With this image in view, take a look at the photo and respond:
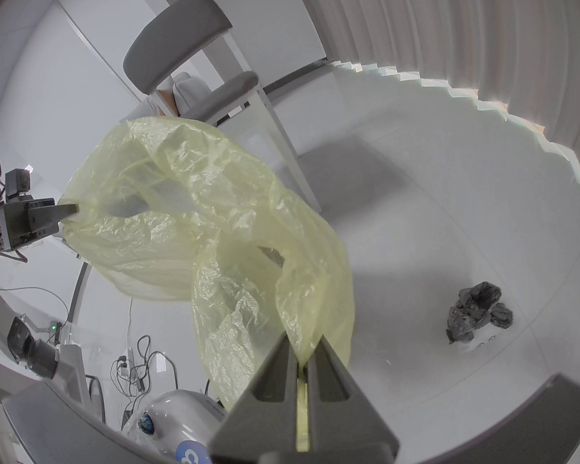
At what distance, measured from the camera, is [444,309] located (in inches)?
12.43

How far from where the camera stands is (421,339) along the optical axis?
0.311m

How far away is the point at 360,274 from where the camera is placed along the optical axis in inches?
17.85

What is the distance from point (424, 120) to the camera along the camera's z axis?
0.620 meters

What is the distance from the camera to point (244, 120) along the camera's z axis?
1589 mm

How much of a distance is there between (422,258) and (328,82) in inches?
64.43

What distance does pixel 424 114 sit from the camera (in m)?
0.639

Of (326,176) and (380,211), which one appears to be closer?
(380,211)

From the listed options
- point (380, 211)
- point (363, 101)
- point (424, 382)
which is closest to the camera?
point (424, 382)

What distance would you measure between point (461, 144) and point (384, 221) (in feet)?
1.519

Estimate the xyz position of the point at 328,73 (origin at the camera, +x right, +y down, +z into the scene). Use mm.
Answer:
(364, -1563, 1478)

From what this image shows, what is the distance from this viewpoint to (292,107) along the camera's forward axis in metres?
1.264

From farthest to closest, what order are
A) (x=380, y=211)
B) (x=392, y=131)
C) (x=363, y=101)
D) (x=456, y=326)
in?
(x=363, y=101) → (x=392, y=131) → (x=380, y=211) → (x=456, y=326)

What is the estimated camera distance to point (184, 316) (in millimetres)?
659

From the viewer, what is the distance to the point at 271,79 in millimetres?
1728

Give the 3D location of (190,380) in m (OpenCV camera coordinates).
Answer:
(-0.360, 0.520, 0.501)

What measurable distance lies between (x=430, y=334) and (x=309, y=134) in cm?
99.0

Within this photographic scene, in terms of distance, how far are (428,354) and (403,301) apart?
13.2 centimetres

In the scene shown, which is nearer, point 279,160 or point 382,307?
point 382,307

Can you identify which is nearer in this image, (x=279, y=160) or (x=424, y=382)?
(x=424, y=382)

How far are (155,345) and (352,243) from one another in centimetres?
93.2

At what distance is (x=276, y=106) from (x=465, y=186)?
1.541m

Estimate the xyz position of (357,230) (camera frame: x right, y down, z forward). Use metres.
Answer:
(0.196, -0.006, 0.521)
